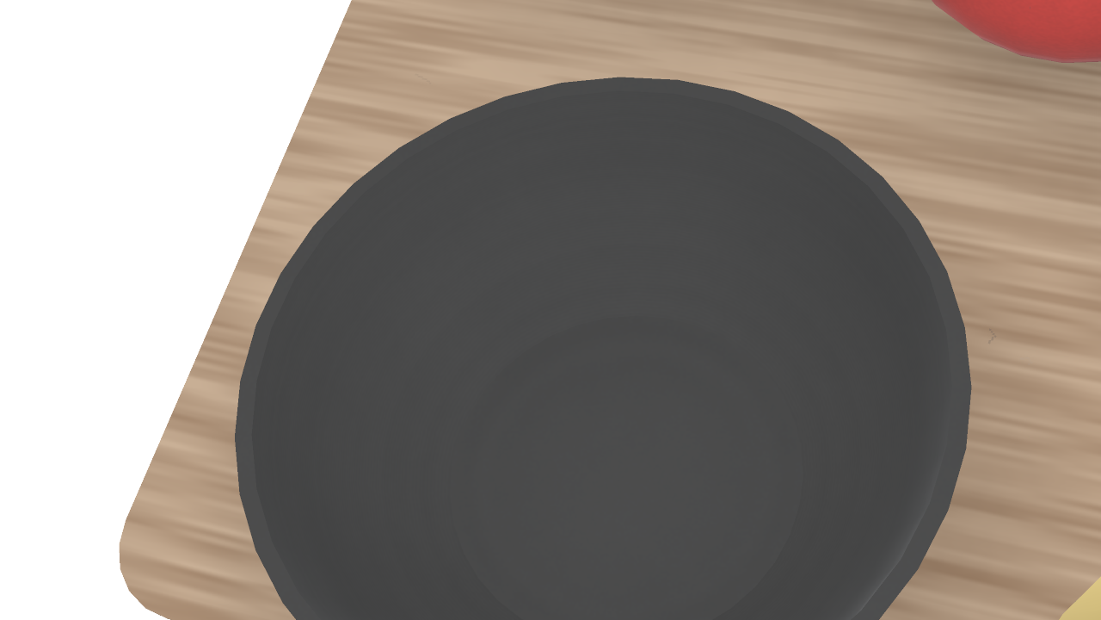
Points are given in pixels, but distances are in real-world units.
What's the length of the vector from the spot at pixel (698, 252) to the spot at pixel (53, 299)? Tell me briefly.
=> Around 104.5 centimeters.
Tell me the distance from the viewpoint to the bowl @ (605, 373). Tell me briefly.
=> About 34.8 centimeters.
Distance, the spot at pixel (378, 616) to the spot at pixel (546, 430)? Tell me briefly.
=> Estimated: 5.2 centimeters.
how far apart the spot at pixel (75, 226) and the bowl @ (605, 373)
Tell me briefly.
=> Close to 106.2 centimeters.
